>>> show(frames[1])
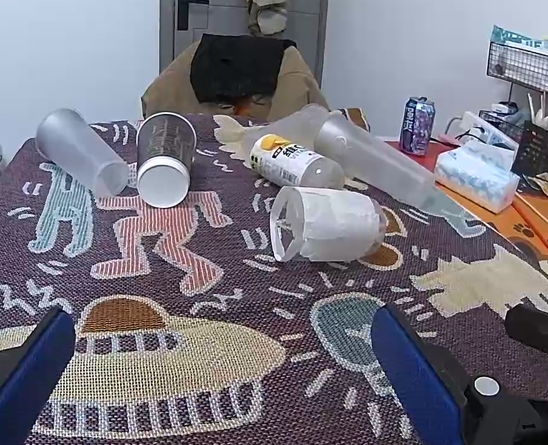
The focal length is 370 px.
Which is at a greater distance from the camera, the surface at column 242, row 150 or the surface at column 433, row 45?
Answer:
The surface at column 433, row 45.
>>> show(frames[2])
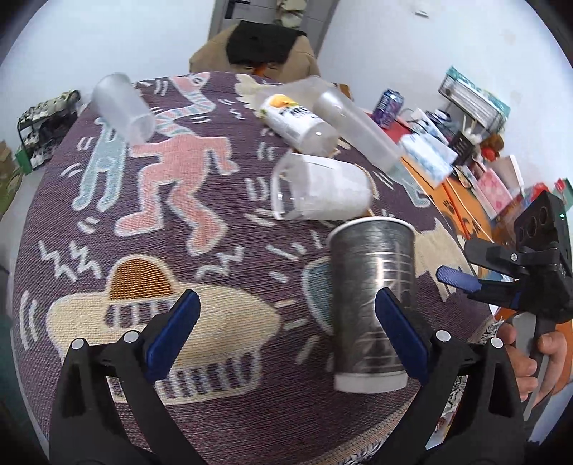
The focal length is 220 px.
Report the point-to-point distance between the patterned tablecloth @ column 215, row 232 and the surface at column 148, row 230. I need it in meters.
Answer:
Roughly 0.073 meters.
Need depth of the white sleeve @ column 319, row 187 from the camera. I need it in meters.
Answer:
Roughly 0.198 meters.
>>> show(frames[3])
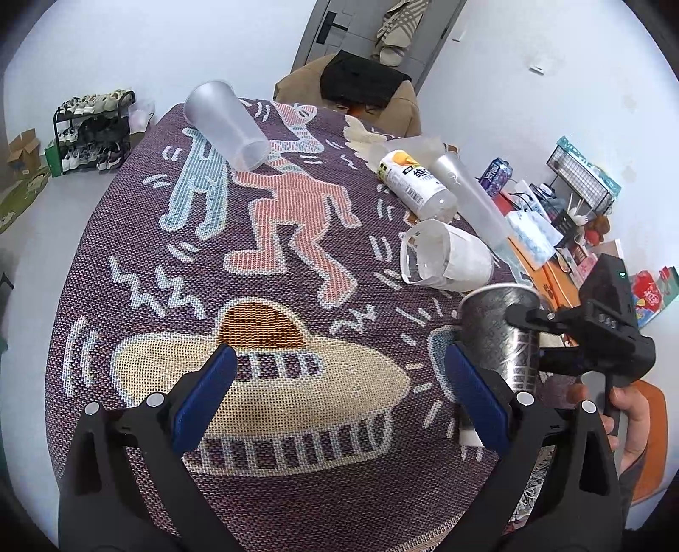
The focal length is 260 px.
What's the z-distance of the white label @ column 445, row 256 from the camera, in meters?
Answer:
Roughly 0.232 meters.
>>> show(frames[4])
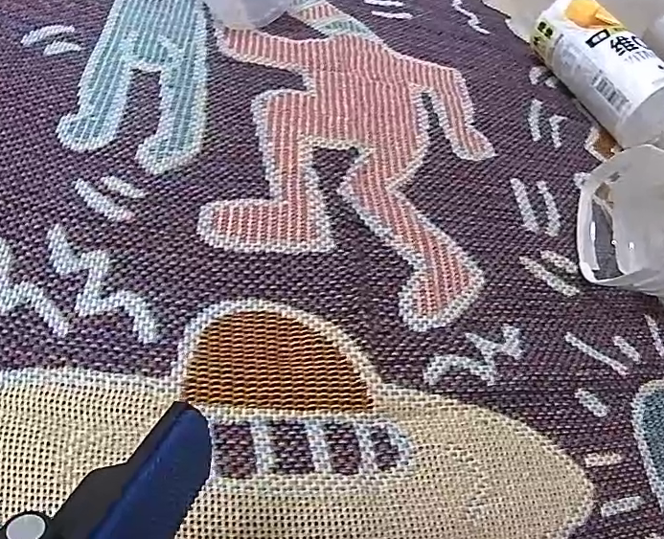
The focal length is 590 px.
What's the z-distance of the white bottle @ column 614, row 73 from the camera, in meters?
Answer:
Roughly 0.329 meters.
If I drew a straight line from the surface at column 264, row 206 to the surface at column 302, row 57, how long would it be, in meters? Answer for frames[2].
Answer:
Roughly 0.794 meters.
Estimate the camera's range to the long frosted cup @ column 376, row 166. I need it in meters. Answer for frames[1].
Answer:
Roughly 0.528 meters.
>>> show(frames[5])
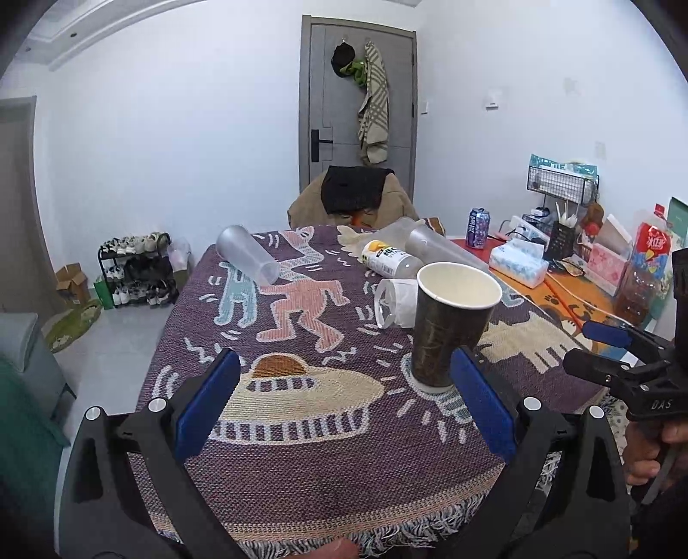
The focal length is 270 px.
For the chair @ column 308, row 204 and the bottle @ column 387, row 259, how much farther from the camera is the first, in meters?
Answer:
Roughly 0.710 meters.
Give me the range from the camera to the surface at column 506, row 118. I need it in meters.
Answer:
Roughly 0.950 meters.
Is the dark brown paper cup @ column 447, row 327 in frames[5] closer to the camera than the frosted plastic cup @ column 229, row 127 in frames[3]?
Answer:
Yes.
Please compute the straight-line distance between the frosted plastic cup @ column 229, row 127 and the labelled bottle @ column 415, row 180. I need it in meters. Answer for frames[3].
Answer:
Roughly 0.263 meters.
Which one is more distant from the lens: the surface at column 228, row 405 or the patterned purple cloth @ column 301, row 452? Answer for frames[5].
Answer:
The surface at column 228, row 405.
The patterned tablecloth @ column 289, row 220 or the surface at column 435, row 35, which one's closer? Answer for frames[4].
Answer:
The patterned tablecloth @ column 289, row 220.
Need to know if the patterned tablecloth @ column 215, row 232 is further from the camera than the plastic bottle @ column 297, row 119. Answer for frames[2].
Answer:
No.
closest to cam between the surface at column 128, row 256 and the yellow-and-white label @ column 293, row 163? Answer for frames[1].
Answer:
The surface at column 128, row 256.
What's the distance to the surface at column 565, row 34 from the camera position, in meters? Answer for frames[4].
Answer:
Roughly 0.354 meters.
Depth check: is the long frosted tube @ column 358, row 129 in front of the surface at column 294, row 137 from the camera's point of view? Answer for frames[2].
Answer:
No.
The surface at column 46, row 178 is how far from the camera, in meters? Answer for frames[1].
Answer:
Roughly 0.458 meters.
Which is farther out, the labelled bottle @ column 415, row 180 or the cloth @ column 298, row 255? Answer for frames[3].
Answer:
The labelled bottle.
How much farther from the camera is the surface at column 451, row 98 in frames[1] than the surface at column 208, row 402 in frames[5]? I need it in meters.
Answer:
1.094 meters.
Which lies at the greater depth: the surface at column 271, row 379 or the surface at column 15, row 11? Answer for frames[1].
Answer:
The surface at column 15, row 11.
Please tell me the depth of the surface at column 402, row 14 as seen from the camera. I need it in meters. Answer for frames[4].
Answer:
Roughly 0.392 meters.
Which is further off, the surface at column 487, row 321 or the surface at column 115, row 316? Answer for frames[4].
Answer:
The surface at column 487, row 321.
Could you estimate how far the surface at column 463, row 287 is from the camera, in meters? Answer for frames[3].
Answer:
Roughly 0.272 meters.
